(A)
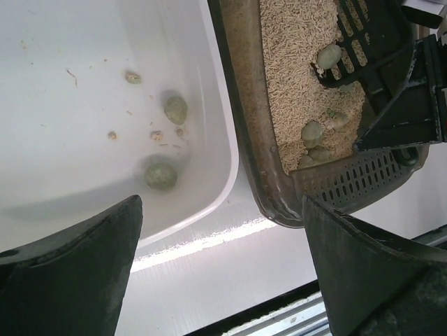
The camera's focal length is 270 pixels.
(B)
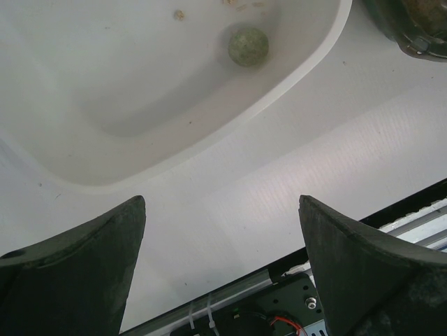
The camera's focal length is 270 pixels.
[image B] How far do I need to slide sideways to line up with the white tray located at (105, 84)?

Estimate: 0.115 meters left.

